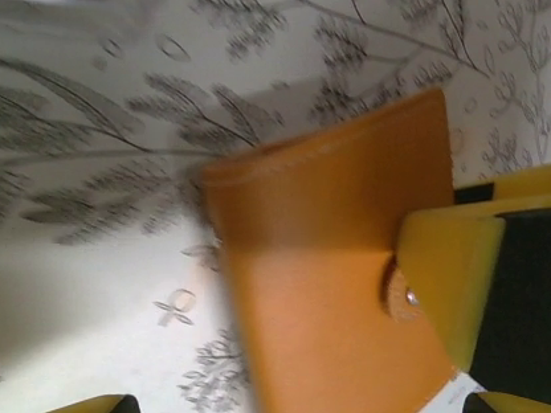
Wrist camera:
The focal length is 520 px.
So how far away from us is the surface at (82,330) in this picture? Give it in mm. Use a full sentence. Along the camera's viewing axis, the surface at (82,330) is 112 mm out.
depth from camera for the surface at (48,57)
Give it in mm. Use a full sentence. The range from the camera to the surface at (48,57) is 97 mm.
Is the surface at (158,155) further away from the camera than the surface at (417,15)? No.
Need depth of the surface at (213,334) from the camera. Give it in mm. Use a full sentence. The range from the camera to the surface at (213,334) is 133 mm.
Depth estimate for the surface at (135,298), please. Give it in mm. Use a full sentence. The depth at the surface at (135,298) is 118 mm.
